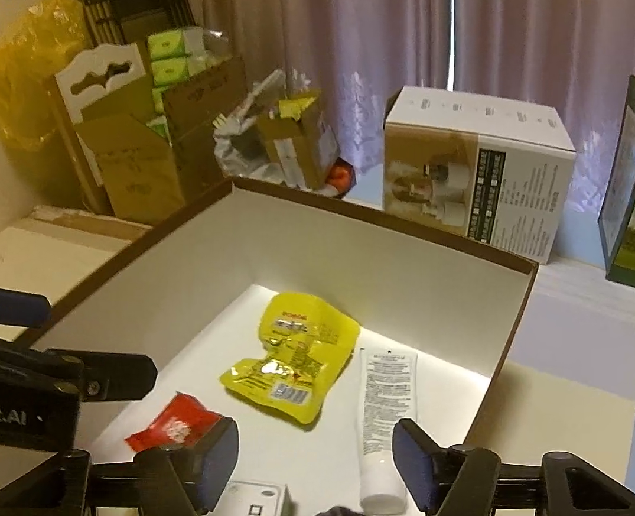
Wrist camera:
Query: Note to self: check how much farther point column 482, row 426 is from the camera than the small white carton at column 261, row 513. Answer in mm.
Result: 70mm
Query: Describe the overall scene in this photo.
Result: A robot gripper is positioned over an open box with a white interior that holds a few small packaged items and a tube. Behind it are cardboard boxes, plastic bags and a printed product box, with curtains hanging at the back.
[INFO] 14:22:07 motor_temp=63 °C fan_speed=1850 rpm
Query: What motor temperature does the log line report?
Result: The log line reports a motor temperature of 63 °C.
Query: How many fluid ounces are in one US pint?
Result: 16 fluid ounces
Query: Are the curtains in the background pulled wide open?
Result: No, they're drawn.
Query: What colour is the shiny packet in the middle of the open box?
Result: The packet is yellow.
